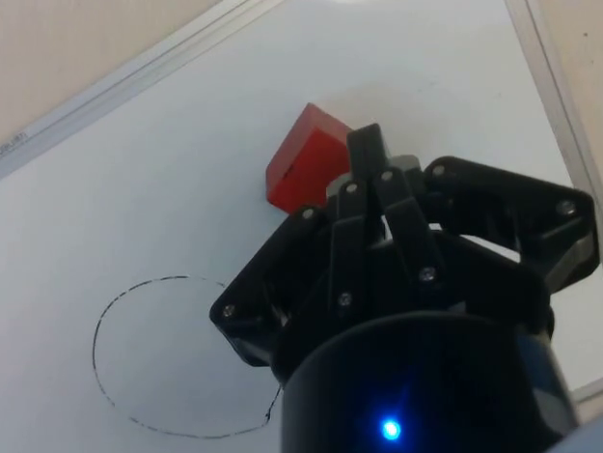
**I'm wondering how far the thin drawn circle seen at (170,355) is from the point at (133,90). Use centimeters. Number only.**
19

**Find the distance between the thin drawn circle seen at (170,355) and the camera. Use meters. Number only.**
0.42

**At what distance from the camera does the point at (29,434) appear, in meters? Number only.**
0.45

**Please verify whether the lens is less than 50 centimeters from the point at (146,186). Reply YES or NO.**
YES

